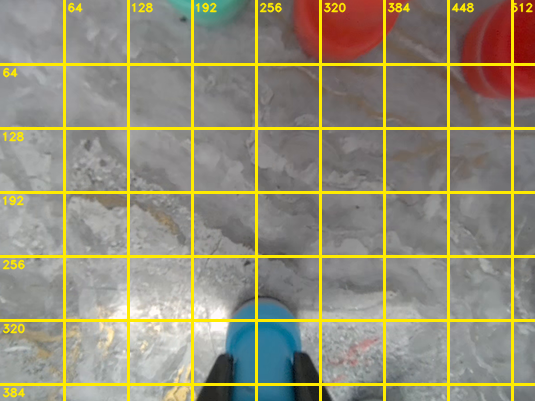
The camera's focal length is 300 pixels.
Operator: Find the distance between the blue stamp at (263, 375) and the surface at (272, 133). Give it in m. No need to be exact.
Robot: 0.07
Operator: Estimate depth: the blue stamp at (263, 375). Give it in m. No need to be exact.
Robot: 0.08
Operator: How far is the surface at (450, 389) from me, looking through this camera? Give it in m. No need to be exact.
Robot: 0.12
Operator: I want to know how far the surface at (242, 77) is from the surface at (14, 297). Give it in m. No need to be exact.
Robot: 0.11
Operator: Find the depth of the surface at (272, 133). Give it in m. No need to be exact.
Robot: 0.10
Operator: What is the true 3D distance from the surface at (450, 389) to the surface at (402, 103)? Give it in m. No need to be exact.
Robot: 0.11
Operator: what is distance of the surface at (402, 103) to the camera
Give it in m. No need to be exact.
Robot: 0.09
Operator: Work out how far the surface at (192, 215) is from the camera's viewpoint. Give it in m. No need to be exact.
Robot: 0.10
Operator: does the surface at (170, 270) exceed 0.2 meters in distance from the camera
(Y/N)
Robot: N
